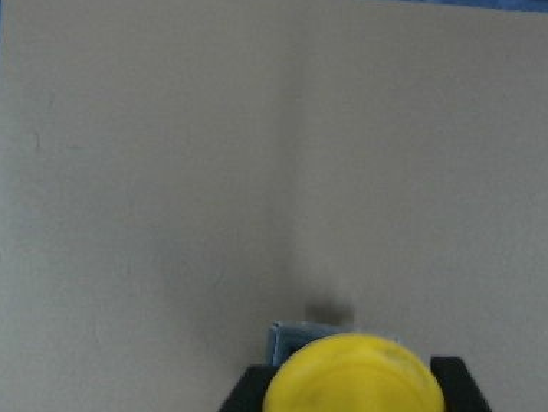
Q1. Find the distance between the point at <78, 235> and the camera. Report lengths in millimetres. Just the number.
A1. 220

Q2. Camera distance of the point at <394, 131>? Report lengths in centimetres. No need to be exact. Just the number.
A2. 21

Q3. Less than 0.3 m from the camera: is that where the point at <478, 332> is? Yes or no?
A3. yes

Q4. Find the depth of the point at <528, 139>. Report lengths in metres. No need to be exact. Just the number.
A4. 0.21

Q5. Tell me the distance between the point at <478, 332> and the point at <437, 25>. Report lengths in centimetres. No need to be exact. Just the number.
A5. 10

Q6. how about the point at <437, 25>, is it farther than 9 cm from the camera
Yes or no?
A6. yes

